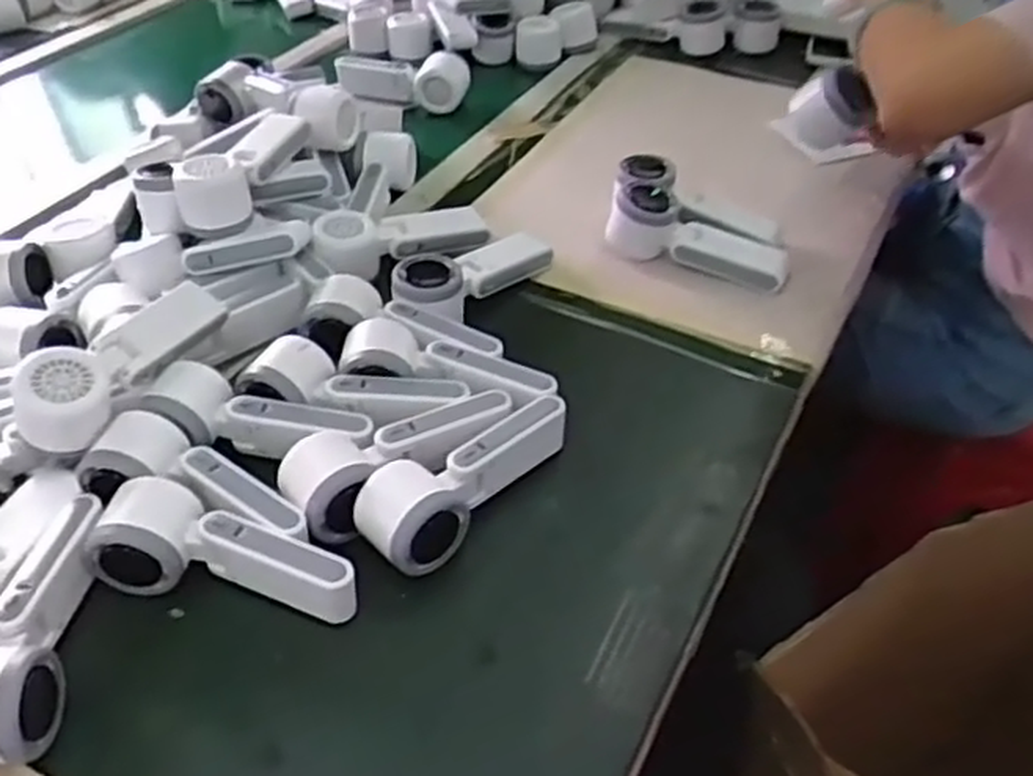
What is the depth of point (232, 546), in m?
0.529
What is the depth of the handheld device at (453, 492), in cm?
60.3
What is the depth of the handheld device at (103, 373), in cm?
63.2
